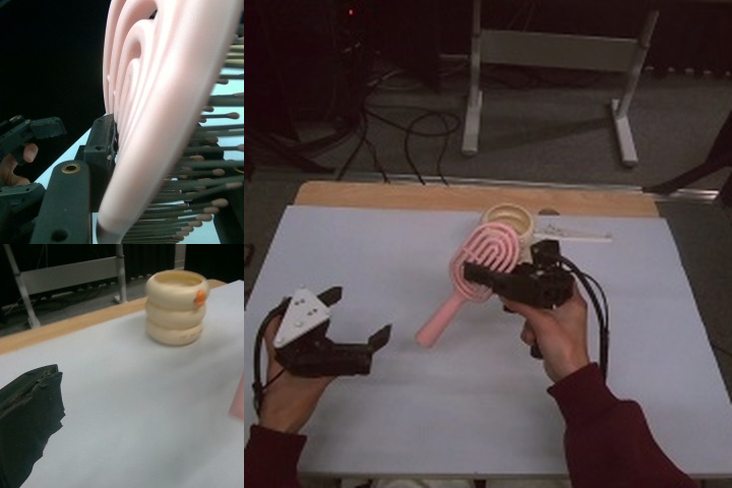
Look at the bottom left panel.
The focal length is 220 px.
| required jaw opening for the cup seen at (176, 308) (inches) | 3.8 |
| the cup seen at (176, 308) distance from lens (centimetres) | 33.3 |
